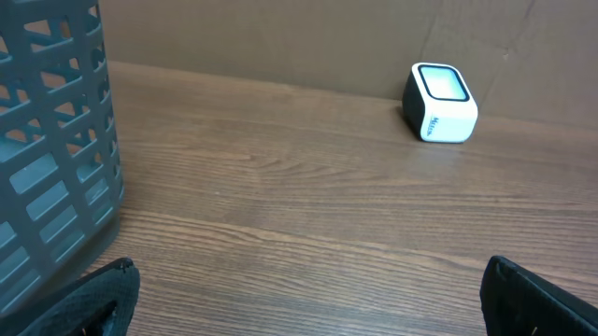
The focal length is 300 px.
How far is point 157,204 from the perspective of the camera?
1.053ft

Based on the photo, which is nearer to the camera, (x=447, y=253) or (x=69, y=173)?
(x=69, y=173)

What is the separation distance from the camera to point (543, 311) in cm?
7.0

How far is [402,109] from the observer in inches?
22.41

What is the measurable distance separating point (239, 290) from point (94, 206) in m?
0.131

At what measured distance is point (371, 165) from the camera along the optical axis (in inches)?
16.43

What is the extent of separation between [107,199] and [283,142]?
9.67 inches

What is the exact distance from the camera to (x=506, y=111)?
1.954 feet

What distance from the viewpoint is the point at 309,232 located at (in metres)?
0.313

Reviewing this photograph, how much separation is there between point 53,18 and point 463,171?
0.462 m

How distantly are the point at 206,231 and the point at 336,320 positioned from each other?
0.483 feet

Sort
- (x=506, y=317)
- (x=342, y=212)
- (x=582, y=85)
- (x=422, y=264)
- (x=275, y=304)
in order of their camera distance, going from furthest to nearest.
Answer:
1. (x=582, y=85)
2. (x=342, y=212)
3. (x=422, y=264)
4. (x=275, y=304)
5. (x=506, y=317)

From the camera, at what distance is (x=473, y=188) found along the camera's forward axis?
0.404 metres

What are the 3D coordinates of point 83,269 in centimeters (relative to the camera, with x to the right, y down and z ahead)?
(-18.0, 8.3, 24.9)

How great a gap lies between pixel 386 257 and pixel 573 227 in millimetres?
254

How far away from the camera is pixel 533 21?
1.640 ft

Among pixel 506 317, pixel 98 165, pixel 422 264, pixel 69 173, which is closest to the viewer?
pixel 506 317

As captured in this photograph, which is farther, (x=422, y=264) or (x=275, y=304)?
(x=422, y=264)

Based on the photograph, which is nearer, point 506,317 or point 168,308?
point 506,317

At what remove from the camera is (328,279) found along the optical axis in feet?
0.898

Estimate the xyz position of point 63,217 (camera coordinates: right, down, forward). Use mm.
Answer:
(-163, 34, 207)

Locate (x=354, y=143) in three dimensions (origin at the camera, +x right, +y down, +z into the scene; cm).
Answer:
(8.2, -3.9, 45.9)

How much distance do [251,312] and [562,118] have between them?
2.258 ft
